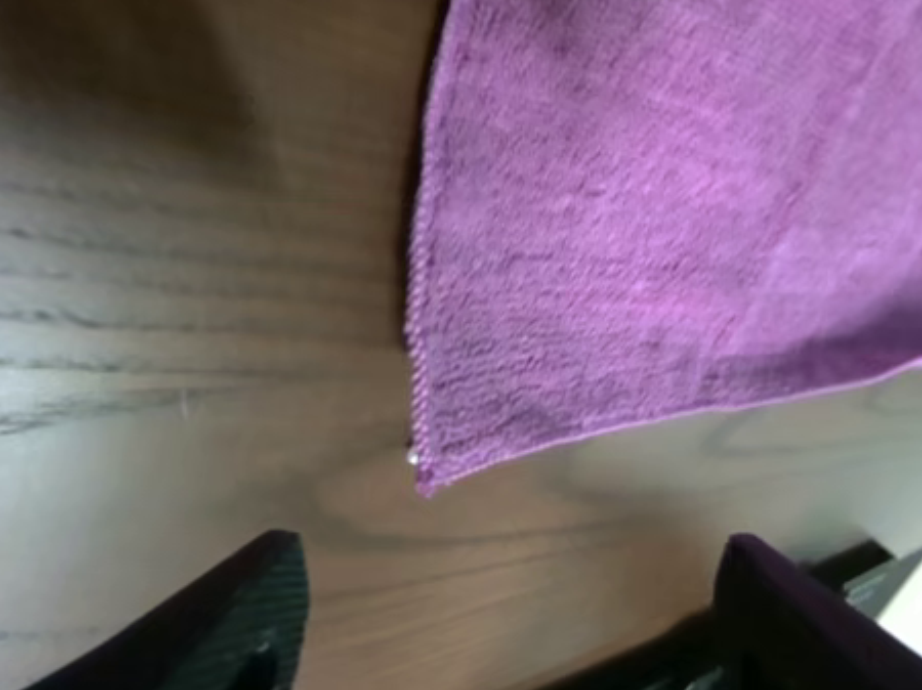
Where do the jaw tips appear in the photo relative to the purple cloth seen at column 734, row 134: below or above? below
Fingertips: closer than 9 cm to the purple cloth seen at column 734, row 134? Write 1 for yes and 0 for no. 0
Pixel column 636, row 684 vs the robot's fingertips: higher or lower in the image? lower
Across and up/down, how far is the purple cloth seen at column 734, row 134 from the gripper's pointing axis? 6.5 cm to the right, 4.0 cm up
